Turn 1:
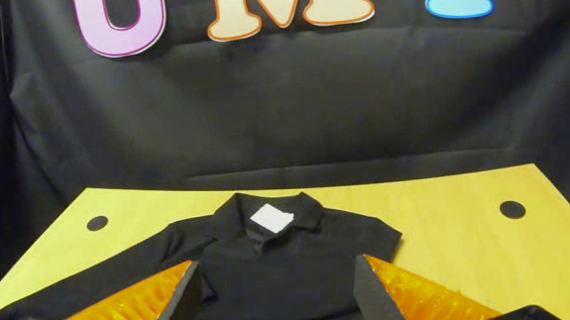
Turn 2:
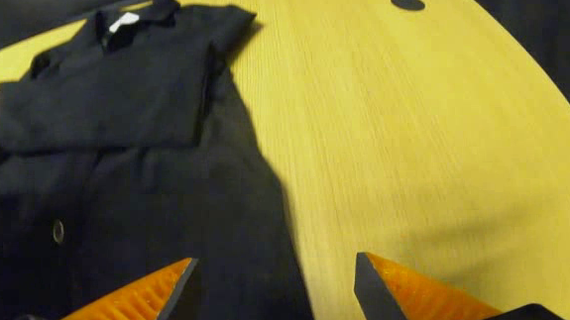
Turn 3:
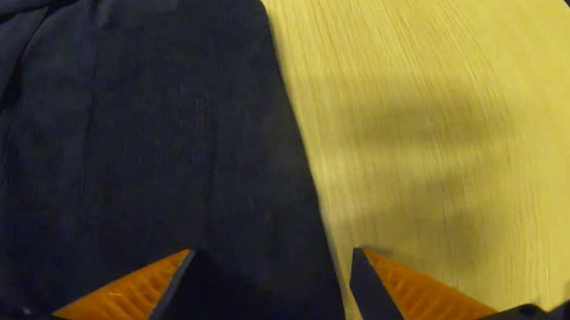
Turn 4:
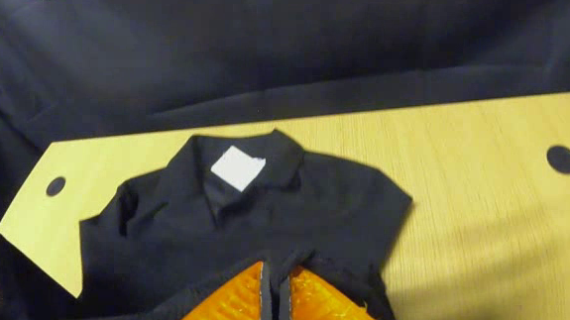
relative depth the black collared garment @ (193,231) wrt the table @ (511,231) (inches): 4
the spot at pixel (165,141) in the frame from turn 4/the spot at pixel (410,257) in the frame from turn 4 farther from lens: spot at pixel (165,141) in the frame from turn 4
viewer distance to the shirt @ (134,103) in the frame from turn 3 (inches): 6
